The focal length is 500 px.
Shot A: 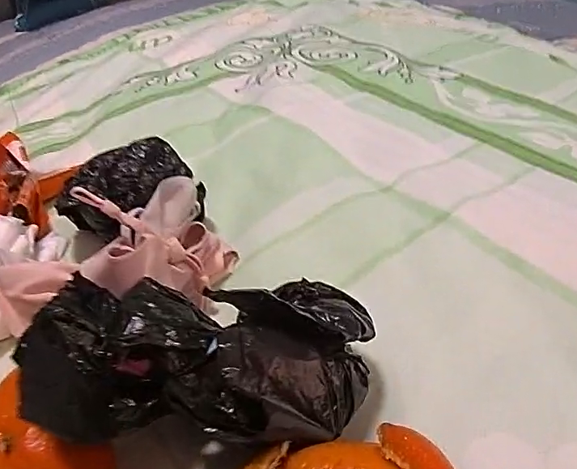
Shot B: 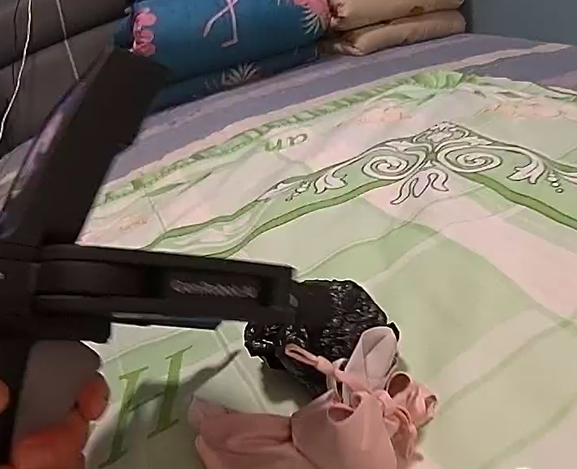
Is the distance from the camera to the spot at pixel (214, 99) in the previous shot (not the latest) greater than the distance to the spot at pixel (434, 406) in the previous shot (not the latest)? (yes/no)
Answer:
yes
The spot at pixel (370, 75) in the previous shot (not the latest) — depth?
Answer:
Seen from the camera, the spot at pixel (370, 75) in the previous shot (not the latest) lies at a depth of 44 cm.
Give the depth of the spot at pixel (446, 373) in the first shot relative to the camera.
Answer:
From where the picture was taken, the spot at pixel (446, 373) in the first shot is about 17 cm away.
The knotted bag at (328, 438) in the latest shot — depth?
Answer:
The distance between the lens and the knotted bag at (328, 438) in the latest shot is 18 cm.
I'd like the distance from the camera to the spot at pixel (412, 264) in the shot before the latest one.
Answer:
The image puts the spot at pixel (412, 264) in the shot before the latest one at a depth of 22 cm.
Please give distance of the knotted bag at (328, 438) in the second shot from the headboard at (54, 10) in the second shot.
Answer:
Straight-line distance, the knotted bag at (328, 438) in the second shot to the headboard at (54, 10) in the second shot: 194 cm.
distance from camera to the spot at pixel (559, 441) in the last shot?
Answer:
The distance from the camera to the spot at pixel (559, 441) in the last shot is 18 cm.
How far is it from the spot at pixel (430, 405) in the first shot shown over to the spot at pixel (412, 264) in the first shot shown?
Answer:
Taking depth into account, the spot at pixel (430, 405) in the first shot shown and the spot at pixel (412, 264) in the first shot shown are 8 cm apart.
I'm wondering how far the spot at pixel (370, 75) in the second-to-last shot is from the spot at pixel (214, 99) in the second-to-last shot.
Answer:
Measured point to point, the spot at pixel (214, 99) in the second-to-last shot and the spot at pixel (370, 75) in the second-to-last shot are 14 cm apart.
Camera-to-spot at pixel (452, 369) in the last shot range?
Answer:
Along the camera's viewing axis, the spot at pixel (452, 369) in the last shot is 24 cm out.
